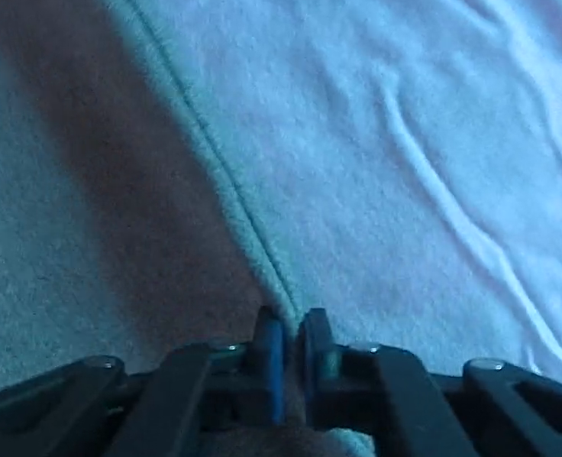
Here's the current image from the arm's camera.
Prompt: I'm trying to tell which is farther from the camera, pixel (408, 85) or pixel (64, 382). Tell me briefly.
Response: Probably pixel (408, 85).

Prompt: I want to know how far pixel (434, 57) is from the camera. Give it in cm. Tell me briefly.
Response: Estimated at 23.2 centimetres.

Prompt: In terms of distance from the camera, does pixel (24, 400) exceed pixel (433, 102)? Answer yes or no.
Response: no

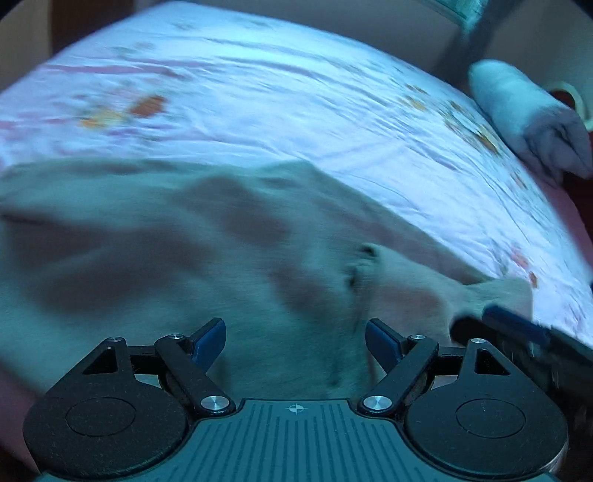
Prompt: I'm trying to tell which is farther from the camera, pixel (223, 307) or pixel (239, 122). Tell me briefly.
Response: Probably pixel (239, 122).

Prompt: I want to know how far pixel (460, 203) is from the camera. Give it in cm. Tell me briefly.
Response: Estimated at 36.7 centimetres.

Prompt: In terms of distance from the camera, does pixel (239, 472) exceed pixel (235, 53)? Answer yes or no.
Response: no

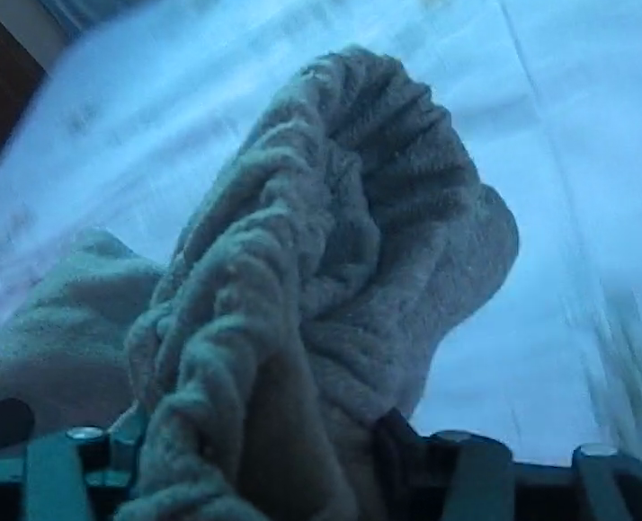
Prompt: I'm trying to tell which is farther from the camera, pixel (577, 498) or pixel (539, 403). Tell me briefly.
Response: Probably pixel (539, 403).

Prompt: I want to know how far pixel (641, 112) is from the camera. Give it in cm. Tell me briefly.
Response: Estimated at 33.8 centimetres.

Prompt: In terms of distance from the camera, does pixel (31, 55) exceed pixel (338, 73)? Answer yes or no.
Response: yes

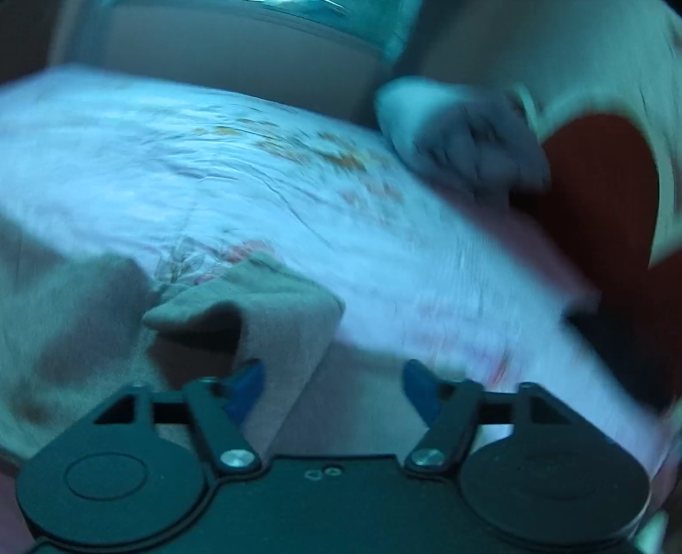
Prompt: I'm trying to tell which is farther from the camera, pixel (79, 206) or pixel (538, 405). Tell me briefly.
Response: Probably pixel (79, 206).

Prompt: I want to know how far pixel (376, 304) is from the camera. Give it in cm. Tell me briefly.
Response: Estimated at 32.9 centimetres.

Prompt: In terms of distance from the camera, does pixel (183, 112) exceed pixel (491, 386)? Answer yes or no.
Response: yes

